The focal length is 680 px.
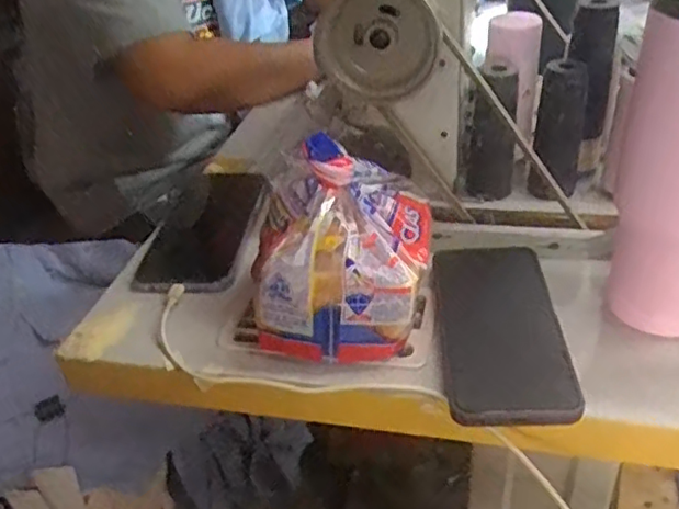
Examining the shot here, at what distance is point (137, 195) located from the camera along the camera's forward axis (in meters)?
0.93

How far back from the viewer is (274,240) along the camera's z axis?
0.47m

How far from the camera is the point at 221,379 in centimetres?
46.0

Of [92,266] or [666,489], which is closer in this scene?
[666,489]

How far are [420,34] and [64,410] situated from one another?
531 mm

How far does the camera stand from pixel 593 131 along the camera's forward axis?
57.9 cm

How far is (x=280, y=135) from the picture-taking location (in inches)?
29.24

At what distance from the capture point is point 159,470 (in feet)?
2.83

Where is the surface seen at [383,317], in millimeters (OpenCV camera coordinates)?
(28, 40, 438)

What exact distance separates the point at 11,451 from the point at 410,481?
65.7 cm

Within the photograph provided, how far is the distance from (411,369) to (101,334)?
228 mm

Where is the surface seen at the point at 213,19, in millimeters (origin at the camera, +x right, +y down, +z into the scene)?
(-169, -315, 917)

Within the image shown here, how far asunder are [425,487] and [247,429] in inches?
14.46

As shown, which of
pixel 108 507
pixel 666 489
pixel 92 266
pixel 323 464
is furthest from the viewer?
pixel 323 464

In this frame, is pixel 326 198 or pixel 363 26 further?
pixel 363 26

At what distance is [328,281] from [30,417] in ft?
1.54

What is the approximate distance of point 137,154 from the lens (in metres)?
0.89

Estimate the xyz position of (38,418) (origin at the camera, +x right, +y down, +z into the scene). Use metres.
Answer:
(-0.321, 0.175, 0.730)

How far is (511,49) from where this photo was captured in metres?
0.59

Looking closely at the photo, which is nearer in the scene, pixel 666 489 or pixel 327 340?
pixel 327 340

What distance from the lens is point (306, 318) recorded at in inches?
17.45

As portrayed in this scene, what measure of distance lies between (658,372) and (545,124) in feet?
0.73

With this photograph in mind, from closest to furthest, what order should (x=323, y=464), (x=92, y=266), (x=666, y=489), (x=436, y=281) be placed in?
1. (x=436, y=281)
2. (x=666, y=489)
3. (x=92, y=266)
4. (x=323, y=464)
